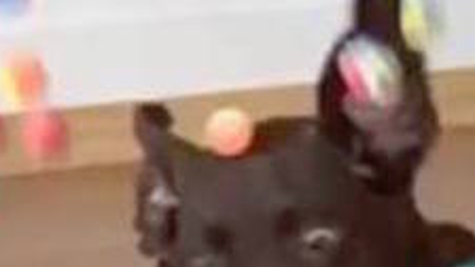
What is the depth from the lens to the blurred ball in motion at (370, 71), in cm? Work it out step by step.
Edges: (368, 36), (368, 103)
Physical size across the line of sight ≈ 4.2 cm
Size in pixels = 103 − 36 = 67 px
Focal length ≈ 2670 px
Depth = focal length × physical size / size in pixels = 2670 × 4.2 / 67 = 167.4 cm
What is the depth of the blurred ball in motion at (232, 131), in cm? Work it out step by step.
Edges: (204, 131), (254, 131)
Physical size across the line of sight ≈ 3.2 cm
Size in pixels = 254 − 204 = 50 px
Depth = focal length × physical size / size in pixels = 2670 × 3.2 / 50 = 170.9 cm
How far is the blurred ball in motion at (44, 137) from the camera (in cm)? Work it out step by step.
Edges: (44, 108), (44, 160)
Physical size across the line of sight ≈ 3.6 cm
Size in pixels = 160 − 108 = 52 px
Depth = focal length × physical size / size in pixels = 2670 × 3.6 / 52 = 184.8 cm
